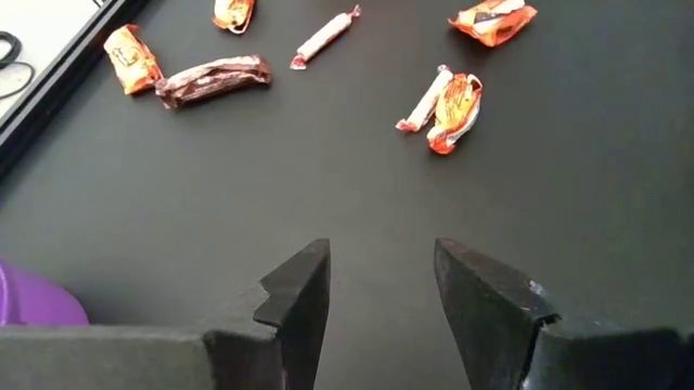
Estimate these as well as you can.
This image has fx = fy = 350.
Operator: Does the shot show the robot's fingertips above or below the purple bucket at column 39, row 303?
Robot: above
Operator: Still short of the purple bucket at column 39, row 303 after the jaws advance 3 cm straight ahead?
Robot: yes
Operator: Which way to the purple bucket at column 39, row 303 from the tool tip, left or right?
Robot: left
